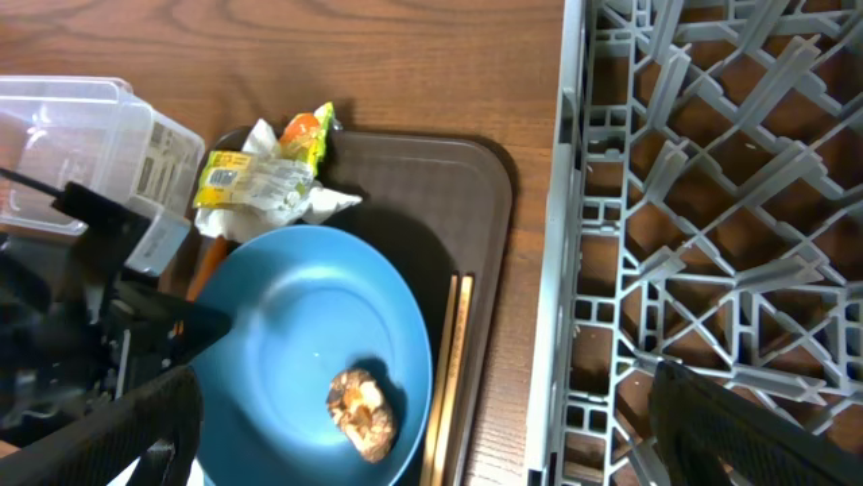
Does dragging the dishwasher rack at (x=618, y=34) leftward take it away from the middle of the image?
No
Which side should I shove the dishwasher rack at (x=618, y=34) from, right or left, so it slides out of the frame across the more distant side edge?
Right
